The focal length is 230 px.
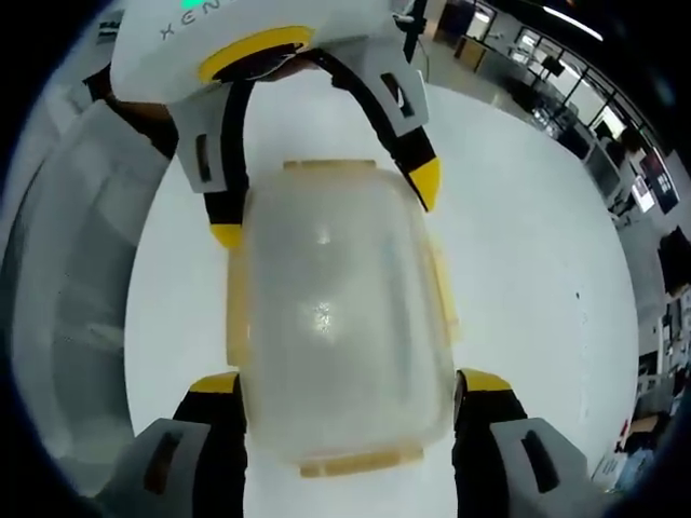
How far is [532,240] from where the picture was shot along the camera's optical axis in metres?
0.238

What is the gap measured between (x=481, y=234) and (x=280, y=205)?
0.209m

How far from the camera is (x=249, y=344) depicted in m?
0.133

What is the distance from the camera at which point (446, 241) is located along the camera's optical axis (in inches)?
8.40

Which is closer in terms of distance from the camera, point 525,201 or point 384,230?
point 384,230

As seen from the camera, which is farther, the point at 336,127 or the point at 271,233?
the point at 336,127

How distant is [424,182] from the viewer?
12.9 centimetres

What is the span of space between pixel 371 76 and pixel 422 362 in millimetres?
169

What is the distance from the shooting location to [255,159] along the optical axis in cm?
22.6

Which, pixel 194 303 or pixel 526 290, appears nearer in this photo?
pixel 194 303

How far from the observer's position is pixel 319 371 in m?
0.134

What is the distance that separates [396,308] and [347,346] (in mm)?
43

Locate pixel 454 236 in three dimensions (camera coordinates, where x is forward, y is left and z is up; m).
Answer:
(0.217, -0.108, 0.029)

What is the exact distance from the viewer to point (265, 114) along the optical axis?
0.859 feet

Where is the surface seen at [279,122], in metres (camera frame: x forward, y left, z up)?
(0.256, 0.095, 0.194)

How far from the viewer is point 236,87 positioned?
71 mm

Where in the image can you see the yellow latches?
[356, 464]

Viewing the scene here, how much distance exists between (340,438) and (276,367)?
0.207 feet
